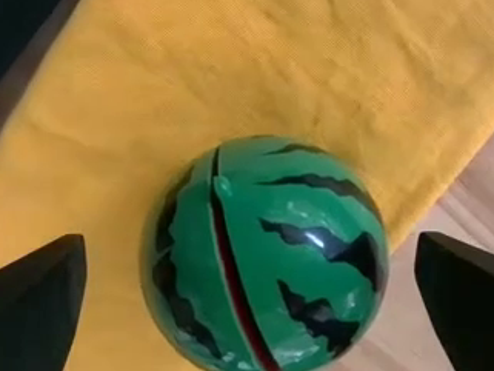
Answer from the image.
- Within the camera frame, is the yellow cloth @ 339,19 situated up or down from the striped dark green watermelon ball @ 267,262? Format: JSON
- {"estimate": "up"}
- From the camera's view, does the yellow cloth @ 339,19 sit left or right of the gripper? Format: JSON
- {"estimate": "right"}
